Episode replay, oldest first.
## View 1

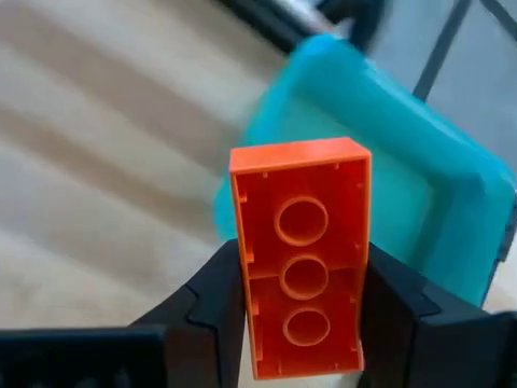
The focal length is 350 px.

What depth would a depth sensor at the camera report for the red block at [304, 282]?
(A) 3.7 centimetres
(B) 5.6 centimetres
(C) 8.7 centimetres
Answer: (C) 8.7 centimetres
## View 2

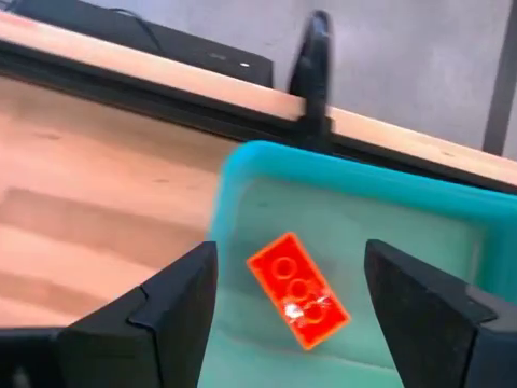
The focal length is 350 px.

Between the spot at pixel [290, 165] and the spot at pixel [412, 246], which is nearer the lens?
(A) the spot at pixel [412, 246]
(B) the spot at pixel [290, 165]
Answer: (B) the spot at pixel [290, 165]
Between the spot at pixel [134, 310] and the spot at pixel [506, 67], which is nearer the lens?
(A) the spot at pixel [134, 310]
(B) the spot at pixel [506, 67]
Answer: (A) the spot at pixel [134, 310]
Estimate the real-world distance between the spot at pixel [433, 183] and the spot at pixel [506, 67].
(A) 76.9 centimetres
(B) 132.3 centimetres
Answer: (B) 132.3 centimetres
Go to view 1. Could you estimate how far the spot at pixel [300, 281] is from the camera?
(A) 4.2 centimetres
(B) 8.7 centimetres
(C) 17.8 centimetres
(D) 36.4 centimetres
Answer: (B) 8.7 centimetres
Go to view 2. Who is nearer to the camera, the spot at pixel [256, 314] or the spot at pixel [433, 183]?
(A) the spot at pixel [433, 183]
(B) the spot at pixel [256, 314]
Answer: (A) the spot at pixel [433, 183]
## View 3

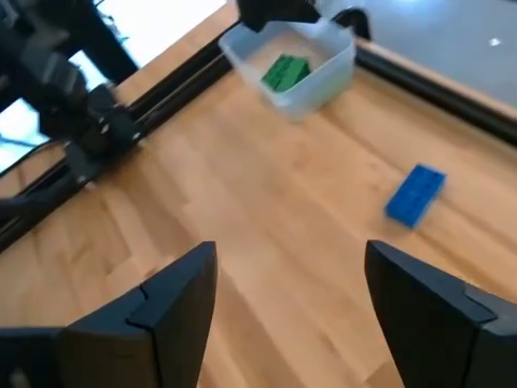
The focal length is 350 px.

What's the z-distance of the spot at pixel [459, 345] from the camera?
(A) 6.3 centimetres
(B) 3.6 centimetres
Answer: (A) 6.3 centimetres
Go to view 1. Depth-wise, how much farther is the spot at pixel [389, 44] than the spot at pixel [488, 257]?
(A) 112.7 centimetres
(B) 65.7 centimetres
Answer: (A) 112.7 centimetres
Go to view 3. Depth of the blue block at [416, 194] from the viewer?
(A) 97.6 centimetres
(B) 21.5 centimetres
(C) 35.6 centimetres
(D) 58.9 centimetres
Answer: (C) 35.6 centimetres
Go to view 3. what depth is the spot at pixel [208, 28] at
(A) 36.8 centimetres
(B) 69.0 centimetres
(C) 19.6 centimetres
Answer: (B) 69.0 centimetres
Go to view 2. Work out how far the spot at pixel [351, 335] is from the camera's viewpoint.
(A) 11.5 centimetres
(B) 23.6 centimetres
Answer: (B) 23.6 centimetres
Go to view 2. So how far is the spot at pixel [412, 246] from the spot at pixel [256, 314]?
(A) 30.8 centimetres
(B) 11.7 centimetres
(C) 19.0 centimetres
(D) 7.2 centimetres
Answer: (B) 11.7 centimetres
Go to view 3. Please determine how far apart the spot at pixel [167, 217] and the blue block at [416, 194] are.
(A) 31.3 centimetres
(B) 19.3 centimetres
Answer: (A) 31.3 centimetres
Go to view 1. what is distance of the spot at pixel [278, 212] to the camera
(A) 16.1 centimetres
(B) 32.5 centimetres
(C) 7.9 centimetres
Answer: (C) 7.9 centimetres
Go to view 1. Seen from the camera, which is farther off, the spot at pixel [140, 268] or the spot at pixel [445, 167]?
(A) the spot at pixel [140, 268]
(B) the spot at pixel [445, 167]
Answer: (B) the spot at pixel [445, 167]
